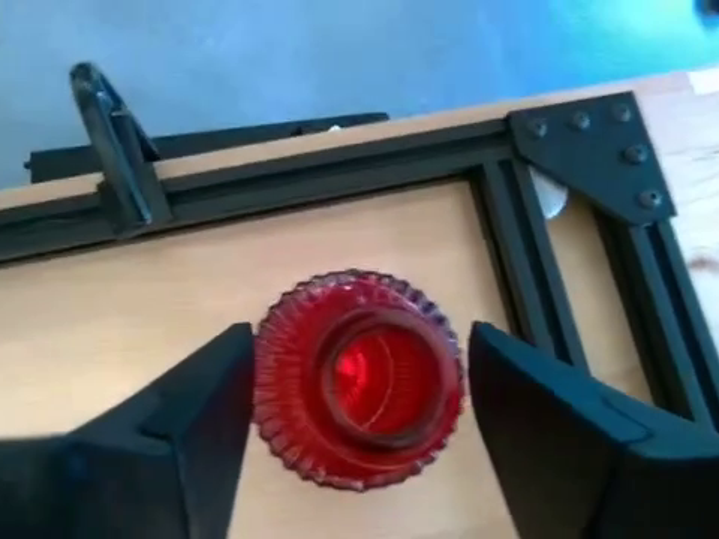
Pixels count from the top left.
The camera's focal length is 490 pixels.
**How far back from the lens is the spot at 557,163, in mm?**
212 millimeters

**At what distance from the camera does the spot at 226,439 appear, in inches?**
3.1 inches

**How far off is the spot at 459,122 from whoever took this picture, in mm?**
218 millimeters

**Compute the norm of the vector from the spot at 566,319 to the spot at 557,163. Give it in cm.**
6.5 centimeters

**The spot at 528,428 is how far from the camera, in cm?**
8.4 centimeters

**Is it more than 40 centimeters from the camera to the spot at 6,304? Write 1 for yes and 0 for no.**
0

